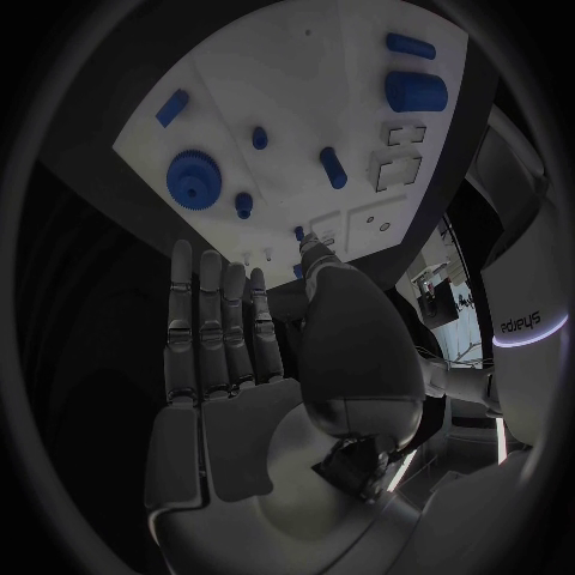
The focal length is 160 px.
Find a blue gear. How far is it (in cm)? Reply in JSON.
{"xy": [192, 179], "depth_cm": 13.1}
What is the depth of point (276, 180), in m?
0.164
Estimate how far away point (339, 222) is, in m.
0.247
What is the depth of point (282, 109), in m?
0.103
